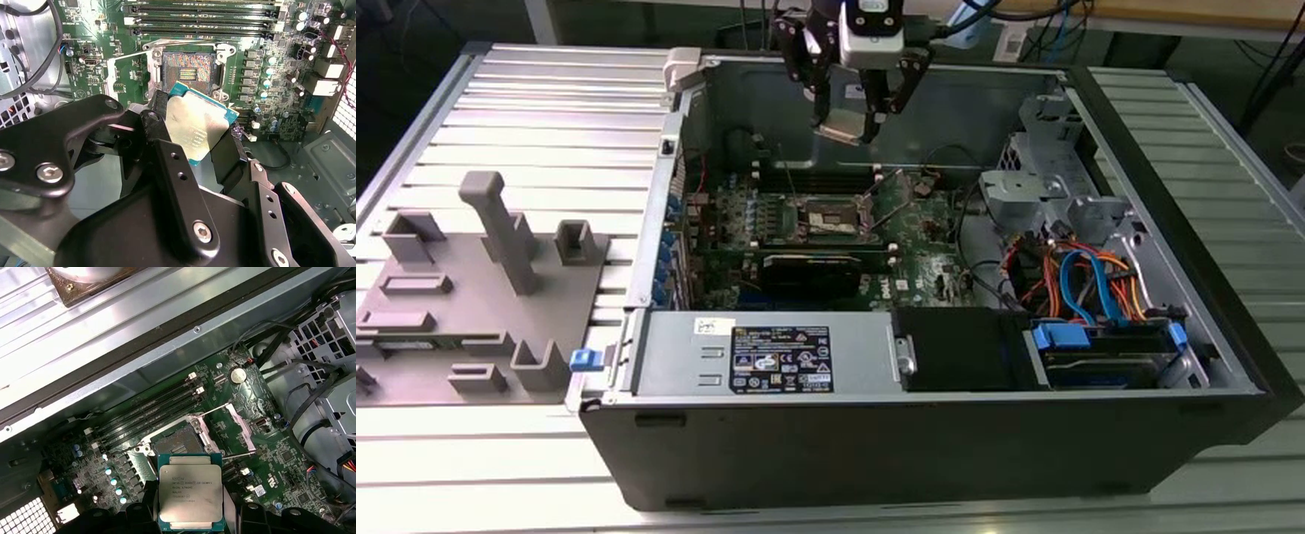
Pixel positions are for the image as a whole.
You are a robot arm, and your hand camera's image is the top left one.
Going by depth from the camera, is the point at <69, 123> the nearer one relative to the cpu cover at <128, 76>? yes
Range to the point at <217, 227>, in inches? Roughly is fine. 3 in
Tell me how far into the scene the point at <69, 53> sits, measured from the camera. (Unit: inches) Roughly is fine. 10 in
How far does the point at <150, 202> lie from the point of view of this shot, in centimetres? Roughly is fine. 7 cm
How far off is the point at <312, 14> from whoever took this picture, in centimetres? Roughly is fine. 23 cm
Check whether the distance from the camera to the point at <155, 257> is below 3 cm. no
